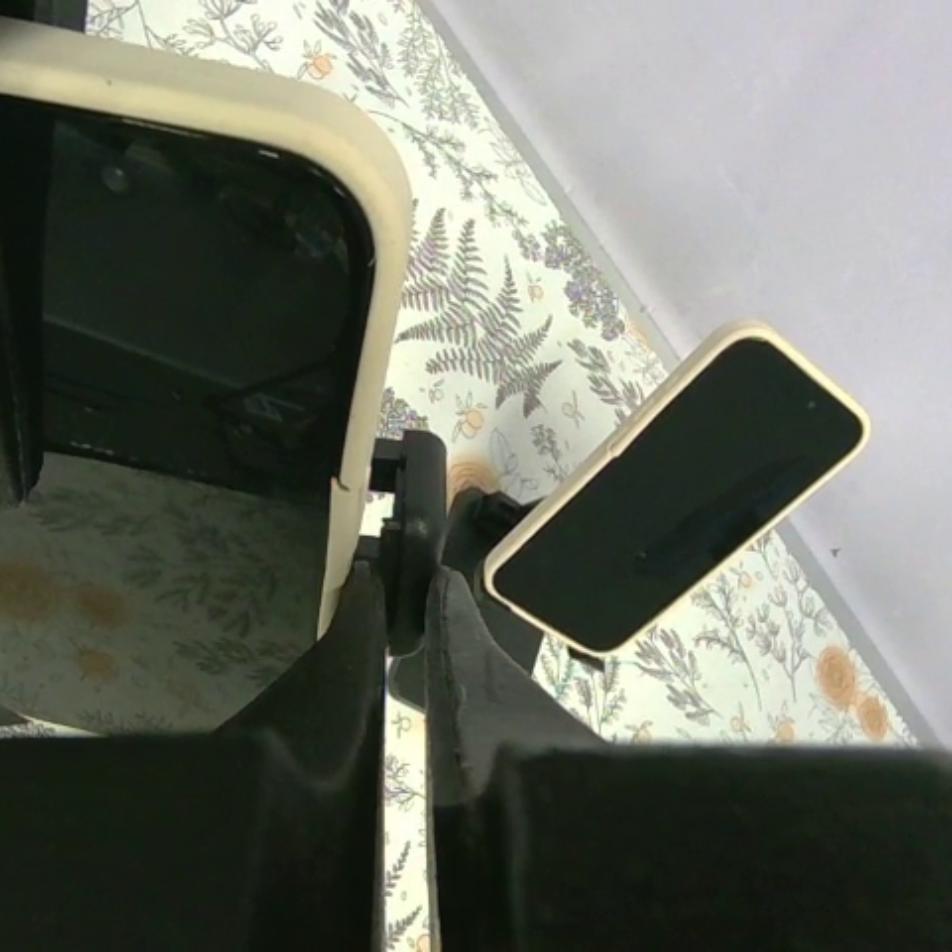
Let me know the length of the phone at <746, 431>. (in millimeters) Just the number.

149

